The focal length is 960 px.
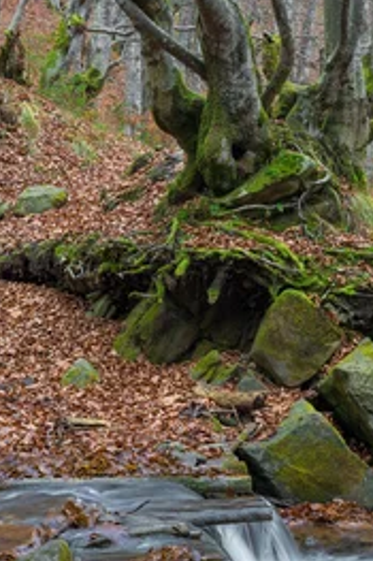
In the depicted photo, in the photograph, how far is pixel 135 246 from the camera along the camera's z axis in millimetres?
9828

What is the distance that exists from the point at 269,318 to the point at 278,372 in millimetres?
496

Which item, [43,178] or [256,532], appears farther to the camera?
[43,178]

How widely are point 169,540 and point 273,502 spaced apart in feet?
4.86

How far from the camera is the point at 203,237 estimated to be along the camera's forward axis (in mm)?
9322

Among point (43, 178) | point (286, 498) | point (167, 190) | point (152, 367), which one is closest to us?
point (286, 498)

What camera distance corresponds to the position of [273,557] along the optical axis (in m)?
6.48

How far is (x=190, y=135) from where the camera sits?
33.4 feet

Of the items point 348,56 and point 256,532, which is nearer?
point 256,532

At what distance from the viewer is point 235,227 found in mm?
9432

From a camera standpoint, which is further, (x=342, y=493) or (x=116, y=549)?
(x=342, y=493)

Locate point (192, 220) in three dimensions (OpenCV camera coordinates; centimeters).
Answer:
(7, -60, 976)

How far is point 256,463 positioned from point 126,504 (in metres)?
1.25

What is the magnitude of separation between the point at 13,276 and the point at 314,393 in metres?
4.59

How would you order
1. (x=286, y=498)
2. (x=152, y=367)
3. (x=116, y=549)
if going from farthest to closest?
(x=152, y=367) > (x=286, y=498) > (x=116, y=549)

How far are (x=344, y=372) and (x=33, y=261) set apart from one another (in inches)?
182

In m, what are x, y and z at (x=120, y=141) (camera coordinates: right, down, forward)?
(-1.24, -2.61, 18.24)

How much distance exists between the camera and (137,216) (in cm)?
1094

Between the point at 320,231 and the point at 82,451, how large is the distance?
3.60m

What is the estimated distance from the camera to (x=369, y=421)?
7748 mm

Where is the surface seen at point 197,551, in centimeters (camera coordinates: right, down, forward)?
(7, 168, 589)

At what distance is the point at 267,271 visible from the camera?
29.0 feet

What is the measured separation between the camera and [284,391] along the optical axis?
8.32m
